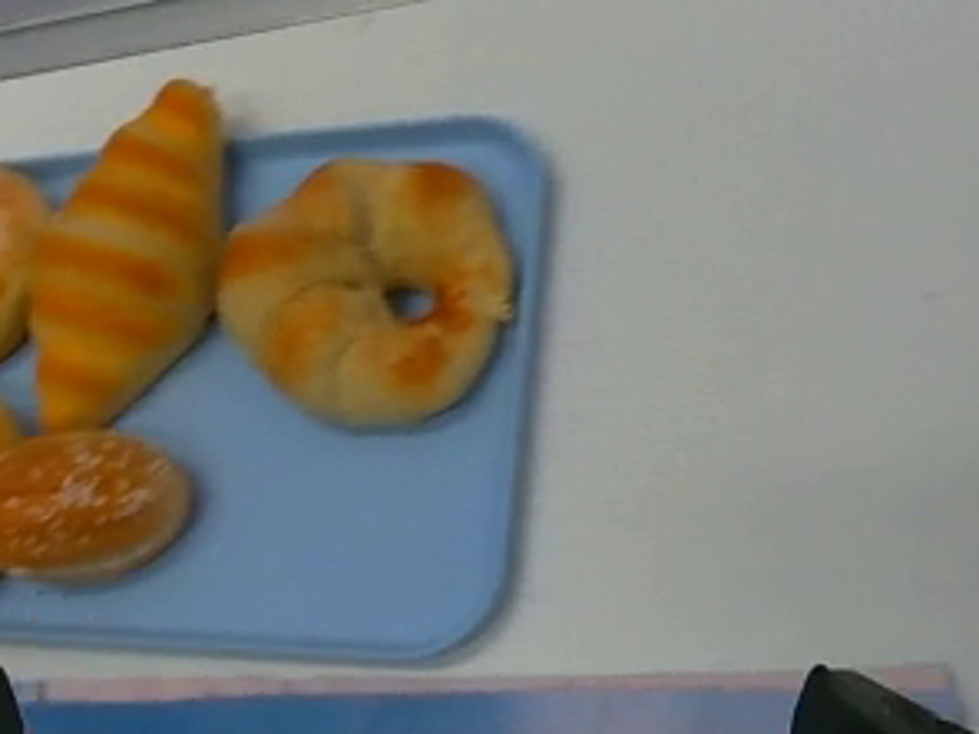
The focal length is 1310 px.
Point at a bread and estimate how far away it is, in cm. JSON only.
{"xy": [124, 269], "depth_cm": 50.2}
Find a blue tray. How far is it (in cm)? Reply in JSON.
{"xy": [335, 547], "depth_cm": 48.1}
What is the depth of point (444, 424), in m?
0.483
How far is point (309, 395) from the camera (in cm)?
47.6
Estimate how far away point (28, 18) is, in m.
0.633
